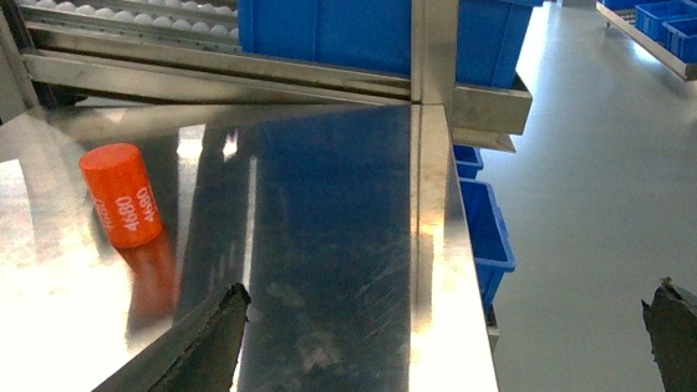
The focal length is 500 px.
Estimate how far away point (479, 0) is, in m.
0.756
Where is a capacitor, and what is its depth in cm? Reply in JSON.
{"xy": [121, 196], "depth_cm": 42.1}
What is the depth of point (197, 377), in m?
0.084
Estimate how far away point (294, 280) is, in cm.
41.2
